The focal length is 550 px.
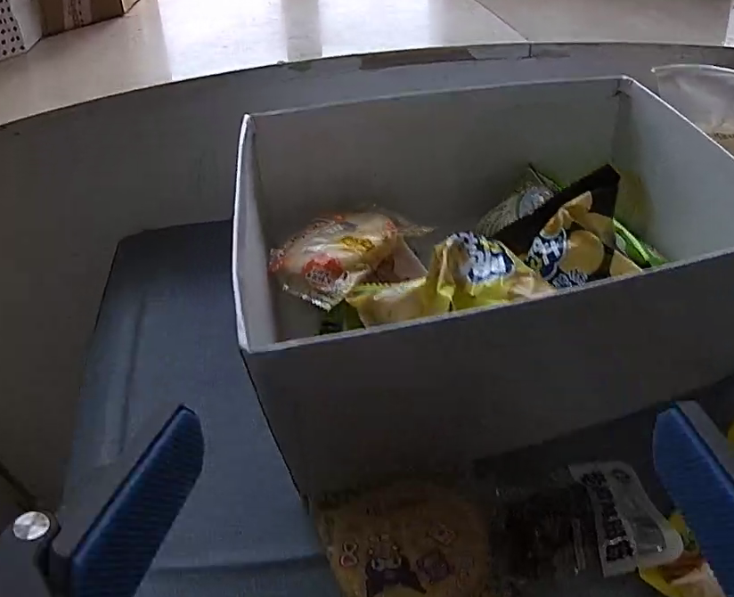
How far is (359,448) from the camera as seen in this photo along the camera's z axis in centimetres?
25.0

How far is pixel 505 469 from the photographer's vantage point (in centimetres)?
27.7

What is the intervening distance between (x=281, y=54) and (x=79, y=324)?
34.2cm

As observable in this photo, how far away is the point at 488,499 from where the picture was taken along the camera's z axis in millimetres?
263

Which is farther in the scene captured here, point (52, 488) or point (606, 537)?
point (52, 488)

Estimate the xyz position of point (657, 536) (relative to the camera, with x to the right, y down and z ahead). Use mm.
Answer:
(135, 119, 219)

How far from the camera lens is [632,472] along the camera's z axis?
0.26 meters

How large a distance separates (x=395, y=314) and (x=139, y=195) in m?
0.29

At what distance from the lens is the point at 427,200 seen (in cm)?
39.9

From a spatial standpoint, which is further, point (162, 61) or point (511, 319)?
point (162, 61)

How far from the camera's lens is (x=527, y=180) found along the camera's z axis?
385 millimetres

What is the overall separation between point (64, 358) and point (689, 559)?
60.0 centimetres

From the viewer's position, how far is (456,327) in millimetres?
203

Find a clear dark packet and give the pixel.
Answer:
[584, 527]

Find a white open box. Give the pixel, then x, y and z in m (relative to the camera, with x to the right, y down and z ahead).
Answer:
[515, 389], at (0.067, 0.043, 0.242)

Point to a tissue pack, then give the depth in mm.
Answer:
[727,112], 351 mm

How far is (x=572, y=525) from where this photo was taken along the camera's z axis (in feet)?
0.77

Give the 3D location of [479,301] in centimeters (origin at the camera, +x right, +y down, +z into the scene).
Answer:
(4.9, 0.2, 23.5)

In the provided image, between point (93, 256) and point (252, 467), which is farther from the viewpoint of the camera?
point (93, 256)

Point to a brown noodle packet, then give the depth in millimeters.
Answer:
(411, 566), 229 millimeters

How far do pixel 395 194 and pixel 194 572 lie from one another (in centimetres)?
28.3
